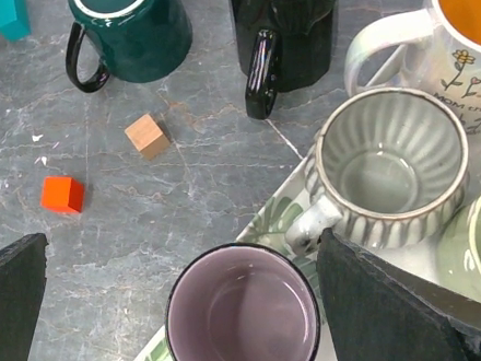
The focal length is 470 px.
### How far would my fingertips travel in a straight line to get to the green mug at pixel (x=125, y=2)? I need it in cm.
Approximately 26.3 centimetres

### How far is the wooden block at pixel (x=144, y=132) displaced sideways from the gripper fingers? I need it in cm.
Left by 3.2 centimetres

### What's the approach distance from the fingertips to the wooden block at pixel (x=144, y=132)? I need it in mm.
Approximately 201 millimetres

